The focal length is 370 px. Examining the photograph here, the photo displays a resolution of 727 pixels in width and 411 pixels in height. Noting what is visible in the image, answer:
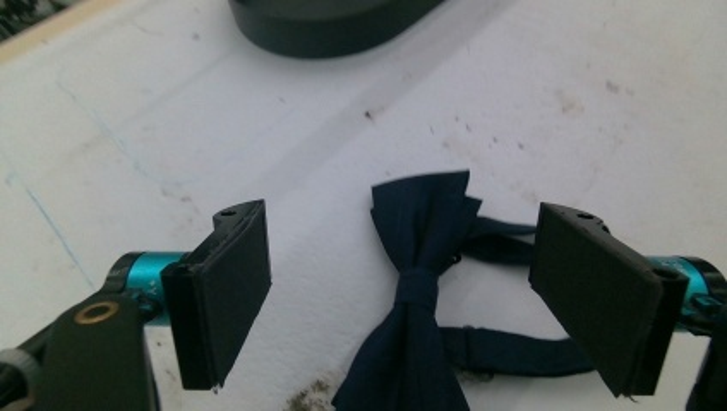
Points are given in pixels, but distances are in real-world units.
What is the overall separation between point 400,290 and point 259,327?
0.068 metres

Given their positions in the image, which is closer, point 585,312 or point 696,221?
point 585,312

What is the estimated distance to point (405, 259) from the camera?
0.166m

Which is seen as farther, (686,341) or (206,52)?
(206,52)

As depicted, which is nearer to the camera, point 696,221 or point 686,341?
point 686,341

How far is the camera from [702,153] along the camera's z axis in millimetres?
195

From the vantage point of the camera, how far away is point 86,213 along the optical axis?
20.8 centimetres

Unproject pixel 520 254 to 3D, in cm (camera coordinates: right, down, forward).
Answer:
(7.3, 2.3, 17.4)

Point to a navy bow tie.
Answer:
(420, 290)

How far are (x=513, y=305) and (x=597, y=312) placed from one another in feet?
0.299

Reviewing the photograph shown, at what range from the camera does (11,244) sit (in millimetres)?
203

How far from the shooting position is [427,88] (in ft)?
0.765

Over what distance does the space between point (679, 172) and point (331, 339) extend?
195 mm

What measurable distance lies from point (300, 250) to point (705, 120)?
232mm

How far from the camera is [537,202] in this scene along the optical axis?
189 millimetres

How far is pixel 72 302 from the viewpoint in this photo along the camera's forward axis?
183 mm

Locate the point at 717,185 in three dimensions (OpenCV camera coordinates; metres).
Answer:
(0.177, -0.010, 0.185)

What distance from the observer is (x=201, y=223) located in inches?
7.83
